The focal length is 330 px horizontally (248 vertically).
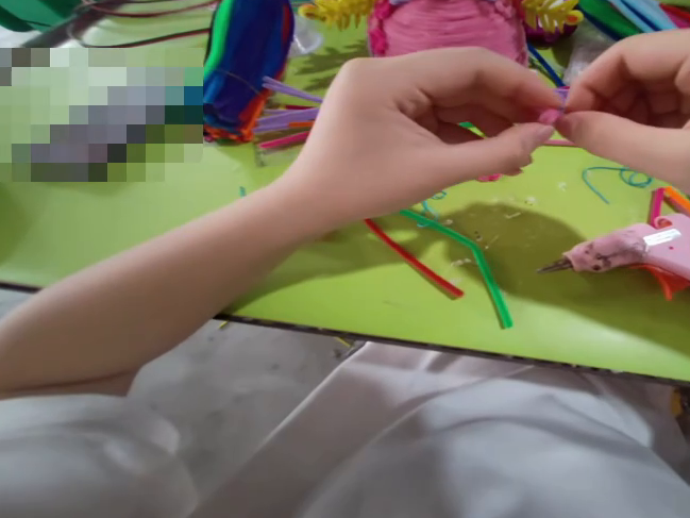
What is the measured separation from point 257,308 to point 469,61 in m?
0.236

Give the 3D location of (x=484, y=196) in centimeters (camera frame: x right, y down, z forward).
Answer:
(11.1, -6.6, 25.1)

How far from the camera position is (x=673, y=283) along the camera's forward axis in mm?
166

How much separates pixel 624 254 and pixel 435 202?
0.152 meters

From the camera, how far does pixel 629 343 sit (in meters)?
0.174

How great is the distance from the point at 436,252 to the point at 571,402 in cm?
20.7

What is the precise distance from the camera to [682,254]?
16.0 cm

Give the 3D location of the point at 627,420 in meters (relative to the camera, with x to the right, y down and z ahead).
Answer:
(0.243, 0.194, 0.258)

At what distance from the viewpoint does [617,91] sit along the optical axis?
9.5cm

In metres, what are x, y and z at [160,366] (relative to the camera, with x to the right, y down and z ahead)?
(-0.428, 0.352, 1.178)

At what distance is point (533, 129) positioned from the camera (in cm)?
10.7

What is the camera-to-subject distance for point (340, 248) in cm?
26.9

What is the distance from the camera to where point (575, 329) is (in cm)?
18.7

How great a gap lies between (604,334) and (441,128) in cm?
19.3

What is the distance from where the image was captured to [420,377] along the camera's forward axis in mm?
346

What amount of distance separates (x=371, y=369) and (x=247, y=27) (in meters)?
0.449

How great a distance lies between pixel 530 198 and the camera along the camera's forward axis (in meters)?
0.235

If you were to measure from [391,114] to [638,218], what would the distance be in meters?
0.230
